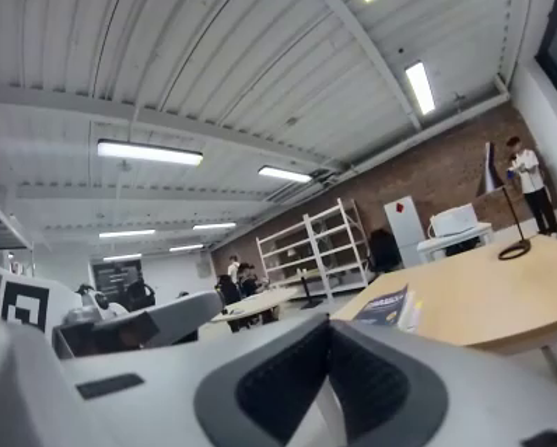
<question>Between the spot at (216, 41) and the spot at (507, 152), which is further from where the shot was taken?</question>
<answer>the spot at (507, 152)</answer>
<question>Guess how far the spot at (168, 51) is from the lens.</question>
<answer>approximately 1.42 meters</answer>
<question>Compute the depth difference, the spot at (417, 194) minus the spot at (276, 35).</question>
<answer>approximately 2.06 meters</answer>
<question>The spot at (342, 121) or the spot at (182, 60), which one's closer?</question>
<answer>the spot at (182, 60)</answer>
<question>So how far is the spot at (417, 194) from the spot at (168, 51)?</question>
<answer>approximately 4.37 meters</answer>
